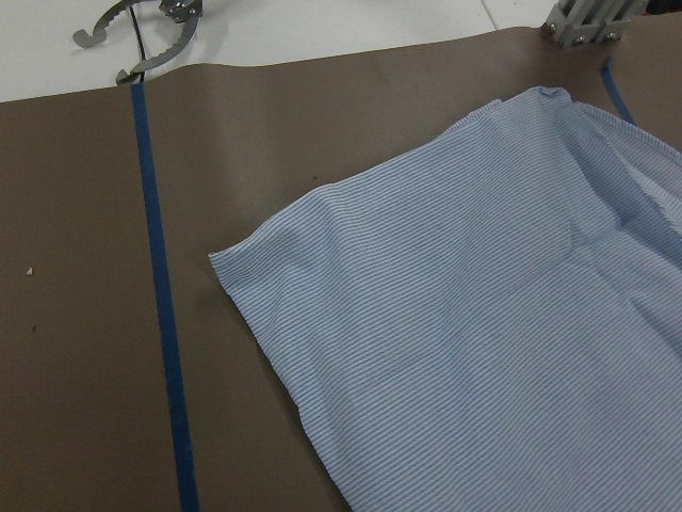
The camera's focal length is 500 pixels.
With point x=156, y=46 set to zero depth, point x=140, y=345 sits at -0.24m.
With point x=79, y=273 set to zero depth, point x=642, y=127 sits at 0.09m.
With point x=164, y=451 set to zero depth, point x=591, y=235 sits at 0.08m.
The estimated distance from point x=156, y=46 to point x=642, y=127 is 0.50m.
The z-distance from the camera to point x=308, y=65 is 0.42m.
